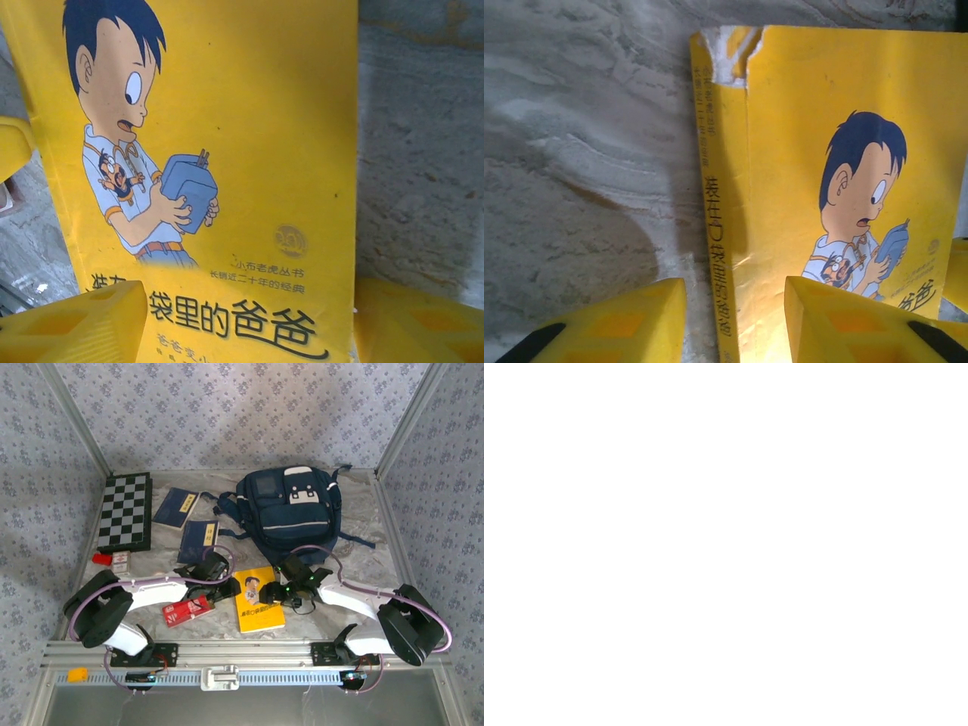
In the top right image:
Prompt: fingertips to the yellow book at <801, 113>, forward component along the approach axis only?
Response: 2.1 cm

Prompt: Compute the x-y correction (tool frame, no approach) needed to point the gripper at the yellow book at <801, 113>.
Response: 2.1 cm to the right, 5.1 cm up

